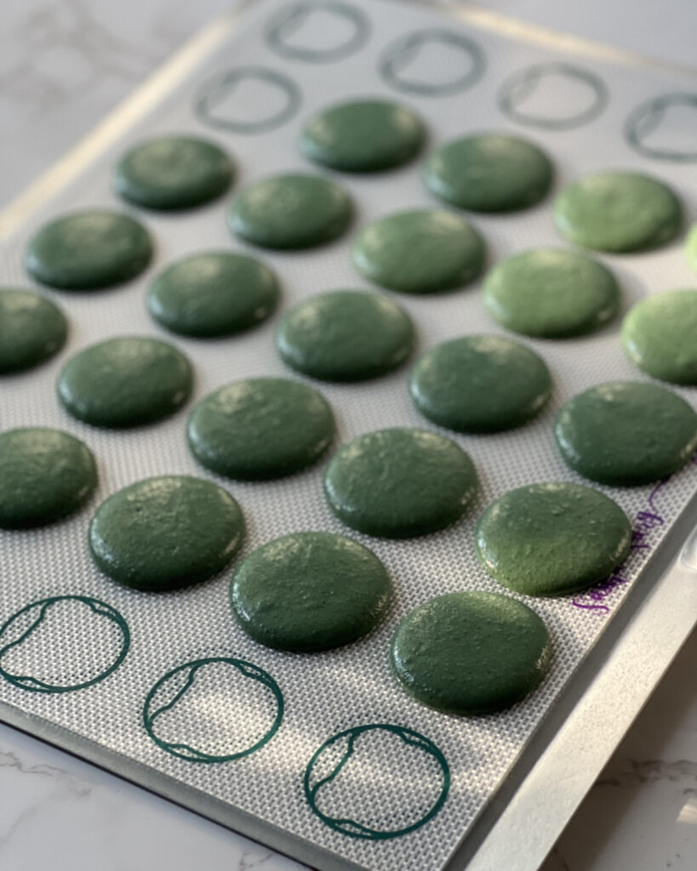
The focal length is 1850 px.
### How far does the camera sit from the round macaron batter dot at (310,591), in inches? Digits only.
19.2

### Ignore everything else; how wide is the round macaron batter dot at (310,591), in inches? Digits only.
1.7

